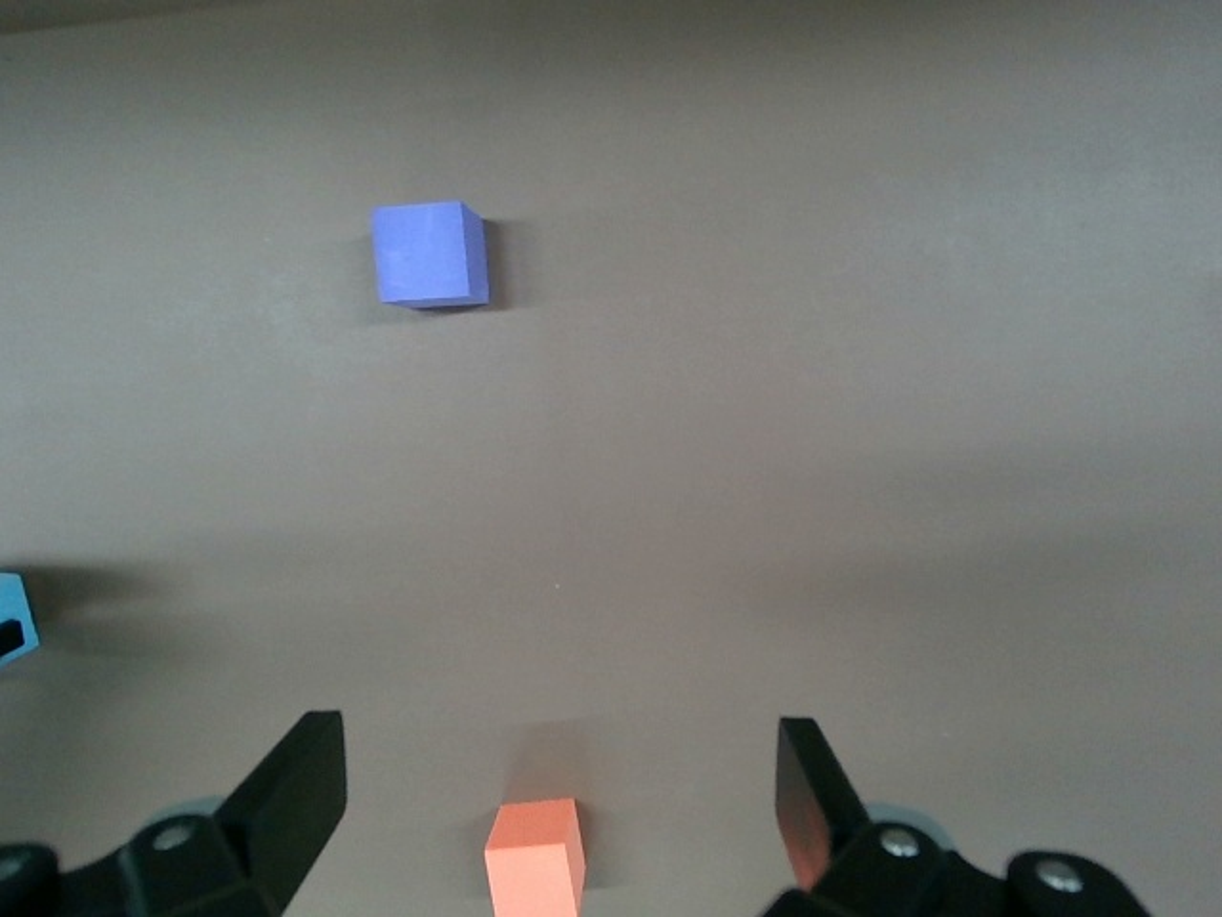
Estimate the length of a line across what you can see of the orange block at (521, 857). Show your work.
Actual size: about 7.4 cm
Edges: (485, 857), (583, 857)
Size in pixels = 583 - 485 = 98 px
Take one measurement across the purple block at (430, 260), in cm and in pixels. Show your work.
Actual size: about 6.7 cm
Edges: (426, 202), (435, 309)
Size in pixels = sqrt((435 - 426)^2 + (309 - 202)^2) = 107 px
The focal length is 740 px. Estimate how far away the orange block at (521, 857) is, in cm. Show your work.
Distance from the camera = focal length * actual size / size in pixels = 740 * 7.4 / 98 = 55.9 cm
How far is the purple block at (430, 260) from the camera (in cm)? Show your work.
Distance from the camera = focal length * actual size / size in pixels = 740 * 6.7 / 107 = 46.3 cm
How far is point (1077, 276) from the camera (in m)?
0.514
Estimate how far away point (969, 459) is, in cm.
53.5
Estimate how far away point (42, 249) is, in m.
0.541
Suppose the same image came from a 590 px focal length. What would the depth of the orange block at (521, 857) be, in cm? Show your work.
Distance from the camera = focal length * actual size / size in pixels = 590 * 7.4 / 98 = 44.6 cm
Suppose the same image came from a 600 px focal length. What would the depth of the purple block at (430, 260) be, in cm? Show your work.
Distance from the camera = focal length * actual size / size in pixels = 600 * 6.7 / 107 = 37.6 cm
